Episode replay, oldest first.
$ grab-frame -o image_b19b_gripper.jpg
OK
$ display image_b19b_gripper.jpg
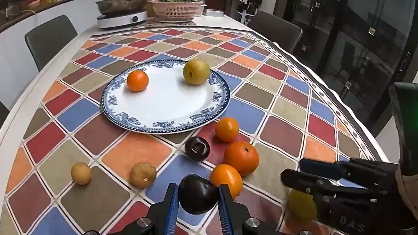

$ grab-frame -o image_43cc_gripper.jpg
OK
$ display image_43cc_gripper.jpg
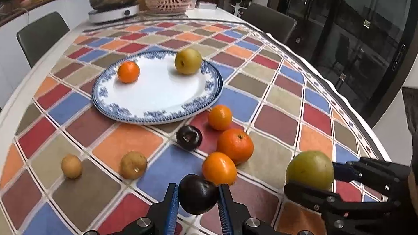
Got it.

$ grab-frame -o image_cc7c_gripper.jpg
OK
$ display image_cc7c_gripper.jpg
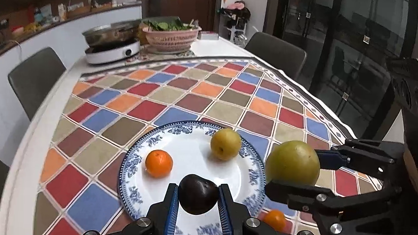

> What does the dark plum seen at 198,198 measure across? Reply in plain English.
roughly 0.03 m
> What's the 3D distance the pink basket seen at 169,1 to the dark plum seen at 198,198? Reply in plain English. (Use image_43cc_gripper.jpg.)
~0.78 m
